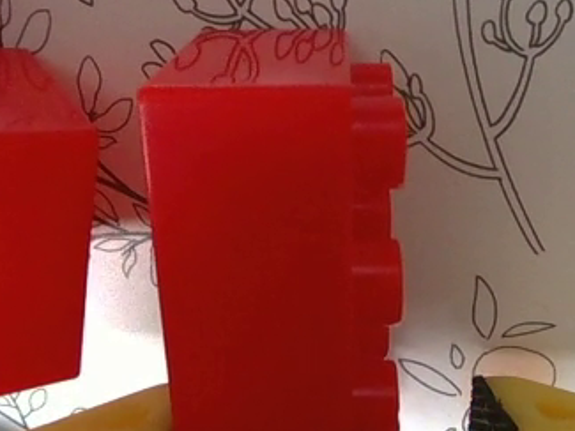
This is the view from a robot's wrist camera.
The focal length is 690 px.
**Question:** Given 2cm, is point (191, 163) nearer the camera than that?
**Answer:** nope

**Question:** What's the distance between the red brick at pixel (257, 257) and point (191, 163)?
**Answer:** Estimated: 1.1cm.

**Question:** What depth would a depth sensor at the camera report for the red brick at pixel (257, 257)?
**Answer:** The red brick at pixel (257, 257) sits about 6.5cm away.

